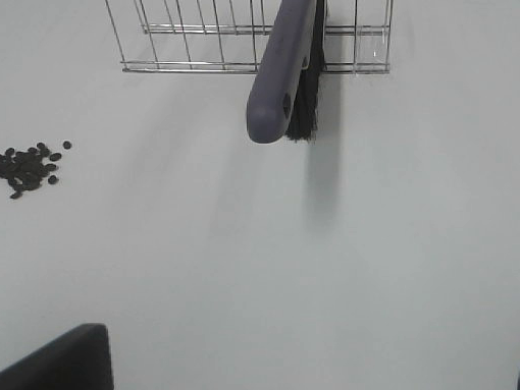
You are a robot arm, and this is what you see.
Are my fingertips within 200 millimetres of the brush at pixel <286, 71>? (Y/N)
N
